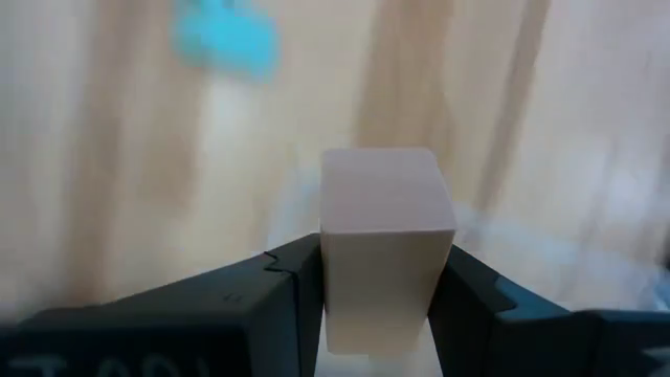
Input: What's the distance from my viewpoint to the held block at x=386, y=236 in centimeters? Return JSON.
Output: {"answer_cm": 7.4}
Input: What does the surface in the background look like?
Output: It looks like light wood with darker brown bands.
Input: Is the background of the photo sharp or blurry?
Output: Very blurry
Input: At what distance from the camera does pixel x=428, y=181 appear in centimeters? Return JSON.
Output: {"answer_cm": 8.3}
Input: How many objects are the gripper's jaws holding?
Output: The jaws are holding one object.
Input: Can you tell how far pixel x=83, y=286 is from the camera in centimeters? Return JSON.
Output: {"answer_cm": 21.4}
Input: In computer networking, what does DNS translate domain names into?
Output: IP addresses
